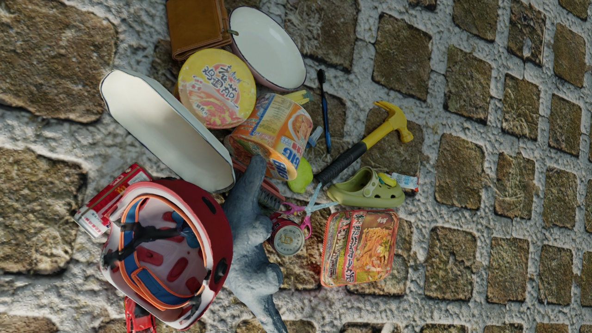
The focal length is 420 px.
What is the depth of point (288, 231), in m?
0.788
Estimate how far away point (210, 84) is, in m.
0.702
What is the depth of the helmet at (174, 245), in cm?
68.1
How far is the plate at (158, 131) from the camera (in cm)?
70.4
